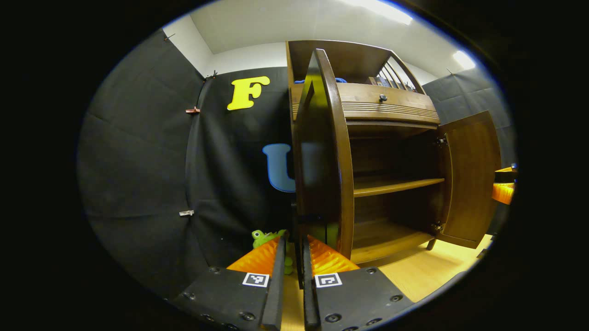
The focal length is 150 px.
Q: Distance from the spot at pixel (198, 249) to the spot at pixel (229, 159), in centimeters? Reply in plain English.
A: The actual distance between the spot at pixel (229, 159) and the spot at pixel (198, 249) is close to 67.0 cm.
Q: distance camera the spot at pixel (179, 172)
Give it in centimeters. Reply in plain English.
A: Looking through the camera, the spot at pixel (179, 172) is about 64.5 cm away.
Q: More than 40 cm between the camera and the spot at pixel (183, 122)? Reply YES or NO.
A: YES
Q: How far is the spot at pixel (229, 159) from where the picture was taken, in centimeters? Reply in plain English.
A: The distance between the lens and the spot at pixel (229, 159) is 79.8 cm.
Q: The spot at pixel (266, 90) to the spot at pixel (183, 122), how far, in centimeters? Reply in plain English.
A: Measured point to point, the spot at pixel (266, 90) and the spot at pixel (183, 122) are 60.0 cm apart.
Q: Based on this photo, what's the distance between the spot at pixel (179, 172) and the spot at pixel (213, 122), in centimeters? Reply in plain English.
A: The direct distance between the spot at pixel (179, 172) and the spot at pixel (213, 122) works out to 41.2 cm.
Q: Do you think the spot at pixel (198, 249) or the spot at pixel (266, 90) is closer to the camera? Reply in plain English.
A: In the depth comparison of the spot at pixel (198, 249) and the spot at pixel (266, 90), the closer one is the spot at pixel (198, 249).
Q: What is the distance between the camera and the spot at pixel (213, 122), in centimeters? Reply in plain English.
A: The depth at the spot at pixel (213, 122) is 80.3 cm.
